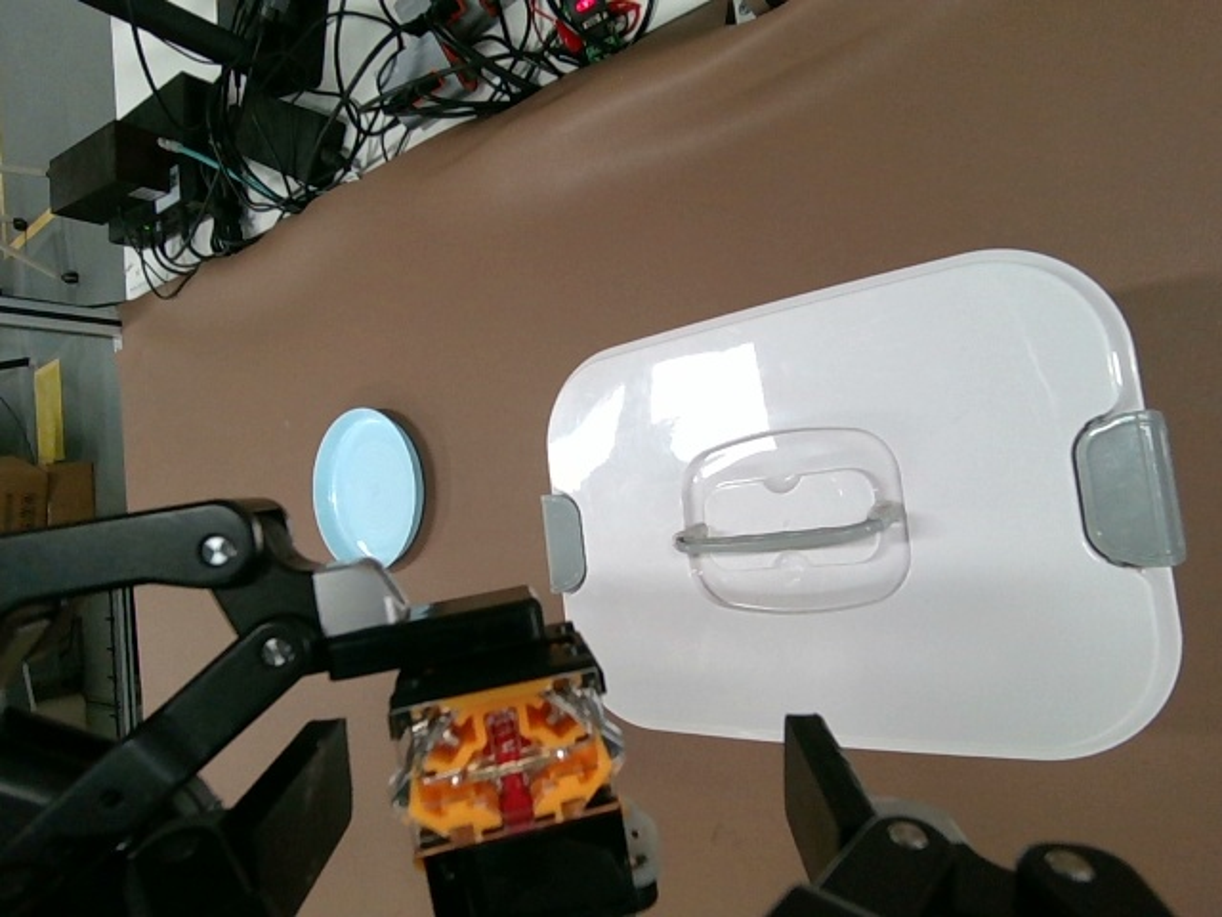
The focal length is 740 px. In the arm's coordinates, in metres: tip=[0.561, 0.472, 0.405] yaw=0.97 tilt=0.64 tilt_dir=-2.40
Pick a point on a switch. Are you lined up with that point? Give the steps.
Switch: pixel (505, 757)
Going straight down, the gripper lands at: (888, 584)
Offset right in the image ≈ 0.022 m (measured in the arm's xy plane; from this camera angle, the point appears left of the landing spot)
Offset up in the image ≈ 0.012 m (measured in the arm's xy plane; from this camera angle, the point appears below the landing spot)
Image right, in the arm's axes = (cos(yaw), sin(yaw)) = (cos(0.97), sin(0.97)) = (0.565, 0.825)
Image up, in the arm's axes = (-sin(yaw), cos(yaw)) = (-0.825, 0.565)
Move = offset right * image right + offset up * image up = 0.022 * (0.565, 0.825) + 0.012 * (-0.825, 0.565) = (0.003, 0.025) m
Goal = tip + move = (0.561, 0.472) + (0.003, 0.025) = (0.564, 0.497) m
Distance to move = sqrt(0.003^2 + 0.025^2) = 0.025 m
Lined up (within 0.02 m)? 0.025 >= 0.02, so no
